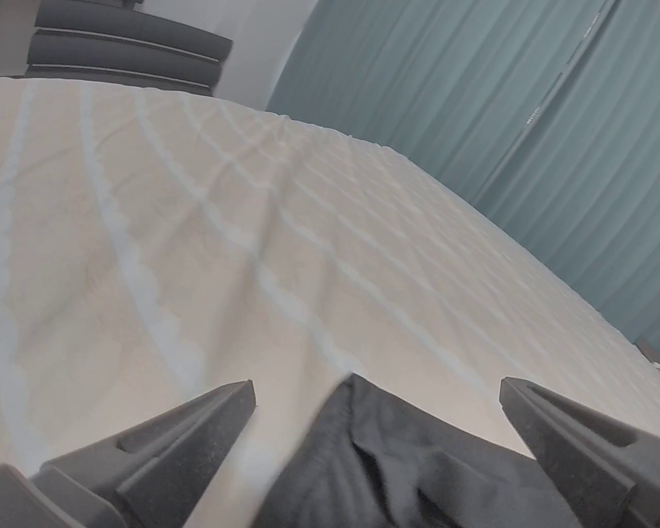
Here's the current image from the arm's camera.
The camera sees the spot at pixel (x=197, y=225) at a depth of 19 cm.
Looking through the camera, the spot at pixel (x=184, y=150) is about 27 cm away.
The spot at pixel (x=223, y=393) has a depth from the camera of 9 cm.
